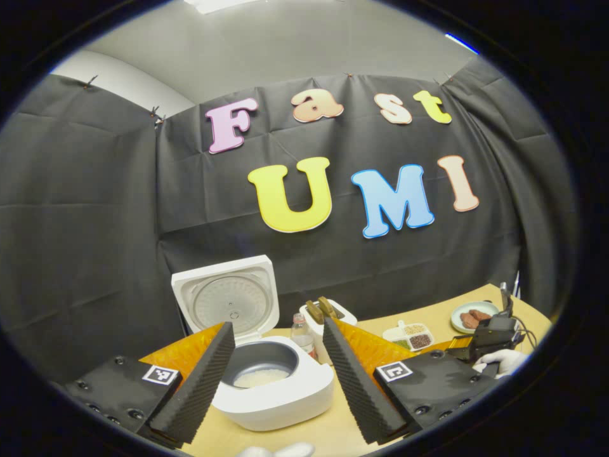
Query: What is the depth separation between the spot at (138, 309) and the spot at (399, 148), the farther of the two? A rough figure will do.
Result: 25 cm.
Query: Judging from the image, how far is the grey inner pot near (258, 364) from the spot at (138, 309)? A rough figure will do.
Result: 58 cm.
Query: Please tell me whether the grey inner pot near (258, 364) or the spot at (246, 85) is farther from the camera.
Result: The spot at (246, 85).
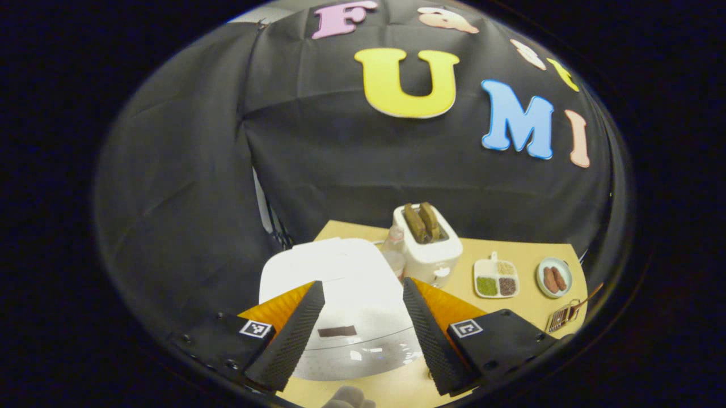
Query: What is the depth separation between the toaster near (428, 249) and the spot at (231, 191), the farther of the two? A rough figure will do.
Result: 24 cm.
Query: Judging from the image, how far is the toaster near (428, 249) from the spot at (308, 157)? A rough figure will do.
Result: 57 cm.
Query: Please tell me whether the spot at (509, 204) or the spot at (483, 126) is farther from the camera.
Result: The spot at (509, 204).
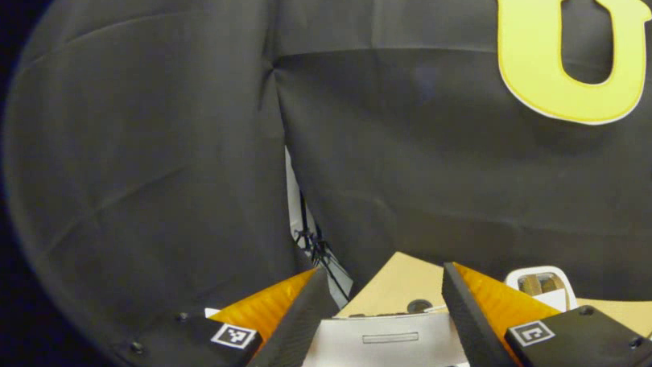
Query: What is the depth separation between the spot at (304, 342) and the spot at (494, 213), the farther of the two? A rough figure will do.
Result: 38 cm.
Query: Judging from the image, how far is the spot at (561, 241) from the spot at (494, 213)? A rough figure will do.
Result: 20 cm.
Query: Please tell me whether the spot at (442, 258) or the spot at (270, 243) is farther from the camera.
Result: The spot at (270, 243).
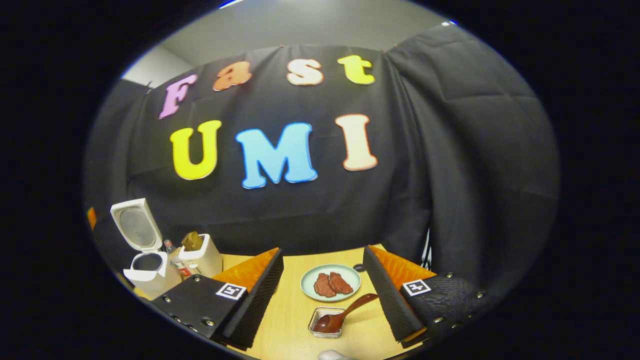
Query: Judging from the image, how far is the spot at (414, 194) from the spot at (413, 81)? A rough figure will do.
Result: 72 cm.
